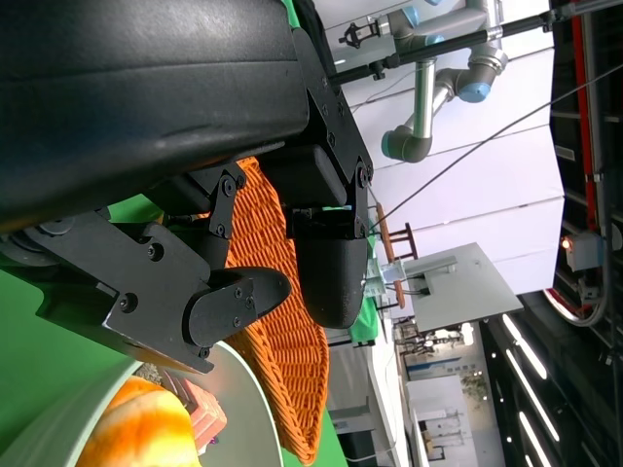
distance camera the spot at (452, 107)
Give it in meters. Roughly 1.727 meters
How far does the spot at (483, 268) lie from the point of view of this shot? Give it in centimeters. Roughly 143.0 centimeters
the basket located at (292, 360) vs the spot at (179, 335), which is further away The basket located at (292, 360)
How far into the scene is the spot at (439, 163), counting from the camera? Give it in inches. Roughly 73.2 inches
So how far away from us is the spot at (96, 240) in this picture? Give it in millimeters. Roughly 72 millimeters
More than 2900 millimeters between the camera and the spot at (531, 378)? Yes
